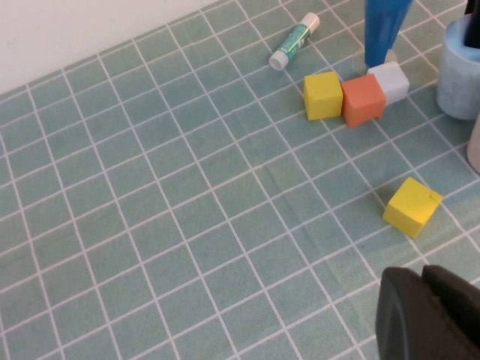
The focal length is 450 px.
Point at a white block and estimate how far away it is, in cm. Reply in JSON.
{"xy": [391, 76], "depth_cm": 48.8}
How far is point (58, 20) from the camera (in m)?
0.539
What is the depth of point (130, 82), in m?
0.566
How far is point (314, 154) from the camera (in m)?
0.489
